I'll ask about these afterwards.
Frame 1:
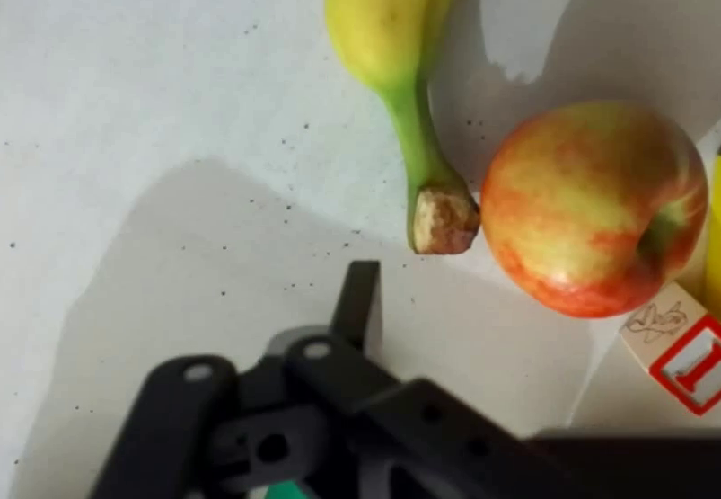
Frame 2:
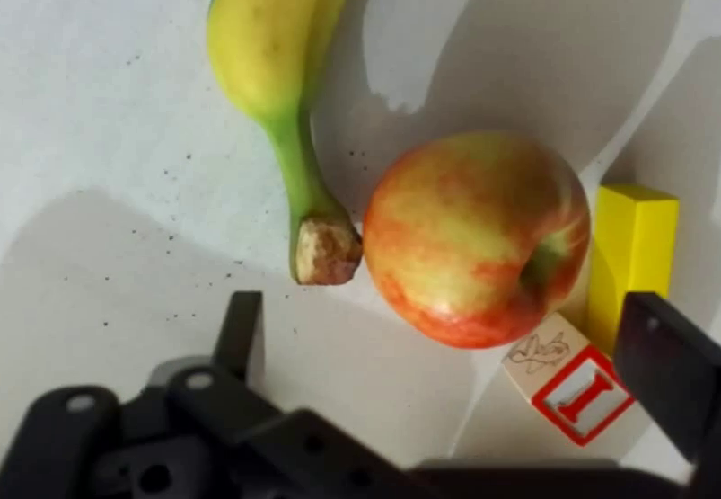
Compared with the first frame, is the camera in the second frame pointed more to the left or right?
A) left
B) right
B
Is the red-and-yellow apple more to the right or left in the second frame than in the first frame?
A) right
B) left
B
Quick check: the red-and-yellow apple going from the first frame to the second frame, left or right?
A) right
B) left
B
